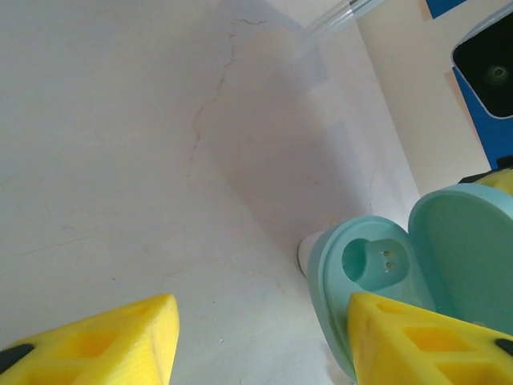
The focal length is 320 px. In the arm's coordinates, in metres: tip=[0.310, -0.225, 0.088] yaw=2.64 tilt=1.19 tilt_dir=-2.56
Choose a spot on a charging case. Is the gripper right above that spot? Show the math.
Charging case: at (373, 265)
Going straight down, the gripper lands at: (133, 328)
Gap right in the image ~ 0.030 m
Gap up in the image ~ 0.015 m
Image right, in the arm's axes = (cos(yaw), sin(yaw)) = (cos(2.64), sin(2.64)) = (-0.877, 0.481)
Image up, in the arm's axes = (-sin(yaw), cos(yaw)) = (-0.481, -0.877)
Move = gap right * image right + gap up * image up = 0.030 * (-0.877, 0.481) + 0.015 * (-0.481, -0.877) = (-0.034, 0.001) m
Target = tip + move = (0.310, -0.225) + (-0.034, 0.001) = (0.276, -0.224) m
Length of the move = sqrt((-0.034)**2 + 0.001**2) = 0.034 m
Lined up (within 0.02 m)? 0.034 >= 0.02, so no
